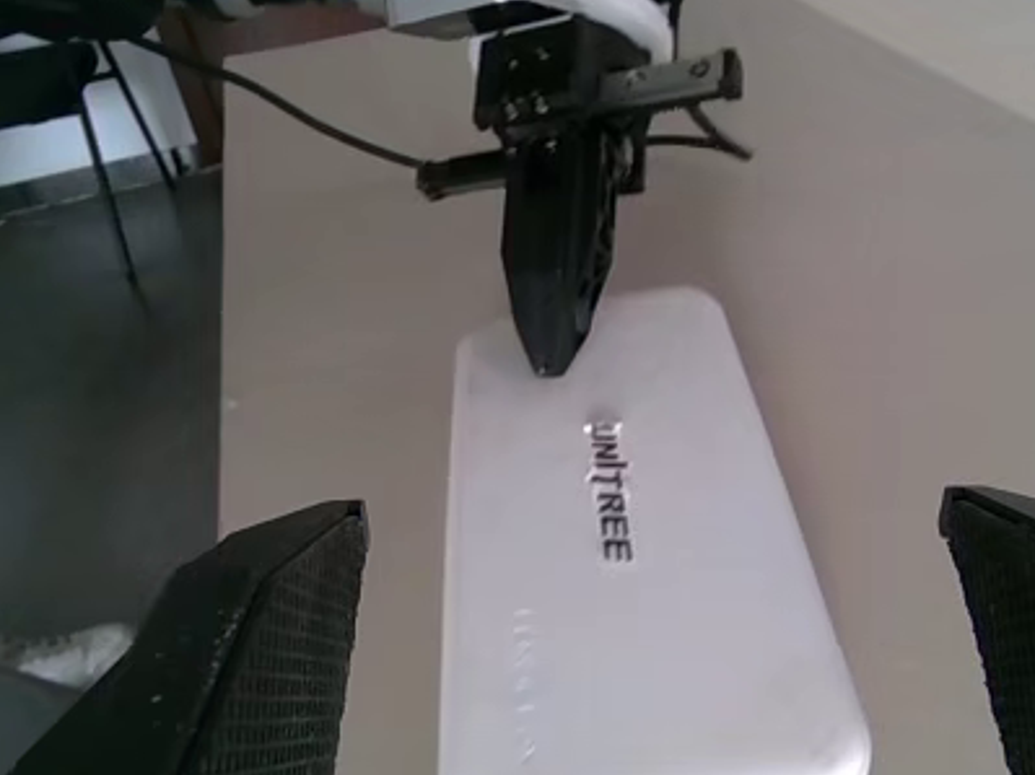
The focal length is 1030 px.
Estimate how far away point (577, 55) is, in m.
0.286
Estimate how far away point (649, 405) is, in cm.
30.1
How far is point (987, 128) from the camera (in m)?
0.490
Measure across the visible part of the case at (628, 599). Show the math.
Physical span ≈ 9.0 cm
Endpoints: (443, 626), (813, 574)
Span in pixels = √((813 − 443)² + (626 − 574)²) = 374 px
